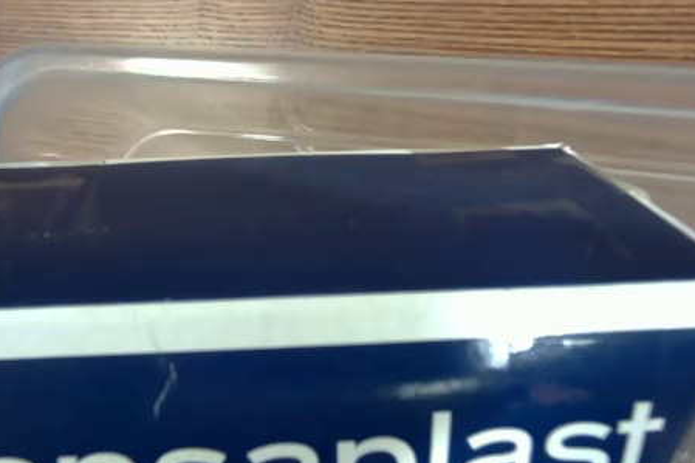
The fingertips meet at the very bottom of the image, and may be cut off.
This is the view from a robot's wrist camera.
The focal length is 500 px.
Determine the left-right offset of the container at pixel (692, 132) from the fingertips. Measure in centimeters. 10.6 centimeters to the right.
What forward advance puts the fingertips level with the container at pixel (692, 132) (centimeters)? 7.2 centimeters.
